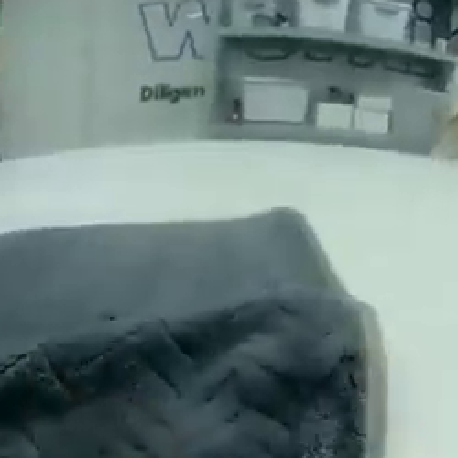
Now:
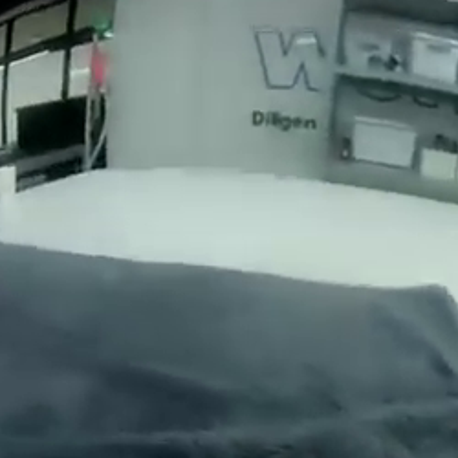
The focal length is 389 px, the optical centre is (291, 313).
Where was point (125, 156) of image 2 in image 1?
[15, 150]
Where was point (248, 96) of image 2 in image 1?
[135, 72]
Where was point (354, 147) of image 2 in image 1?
[244, 109]
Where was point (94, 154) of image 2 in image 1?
out of view
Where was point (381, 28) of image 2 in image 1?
out of view
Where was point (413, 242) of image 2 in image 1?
[279, 179]
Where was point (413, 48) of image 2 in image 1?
[299, 2]
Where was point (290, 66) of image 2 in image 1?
[176, 36]
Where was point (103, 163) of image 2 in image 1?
out of view
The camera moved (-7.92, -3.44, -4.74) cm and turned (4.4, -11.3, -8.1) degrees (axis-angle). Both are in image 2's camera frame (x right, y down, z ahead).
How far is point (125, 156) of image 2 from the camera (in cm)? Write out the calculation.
In image 1: (15, 150)
Lens distortion: too large to triangulate
Estimated depth: about 258.6 cm
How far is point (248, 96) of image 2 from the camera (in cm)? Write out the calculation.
In image 1: (135, 72)
Lens distortion: too large to triangulate
Estimated depth: about 243.2 cm
